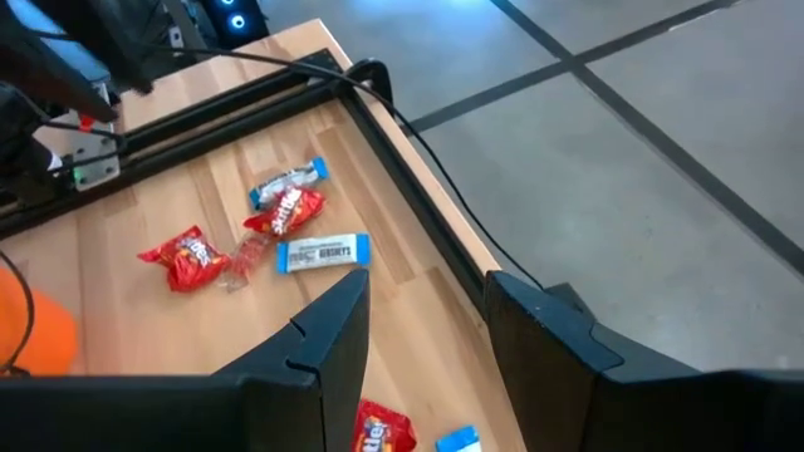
<question>how far to the orange bucket at pixel (45, 358) from gripper tips in each direction</question>
<answer>0.311 m to the left, then 0.172 m down, then 0.184 m forward</answer>
<question>gripper has to go right for the red packet at pixel (194, 261)?</question>
<answer>no</answer>
<question>How far forward must the end effector still travel before its fingertips draw level with the red packet at pixel (194, 261)?</question>
<answer>approx. 0.271 m</answer>
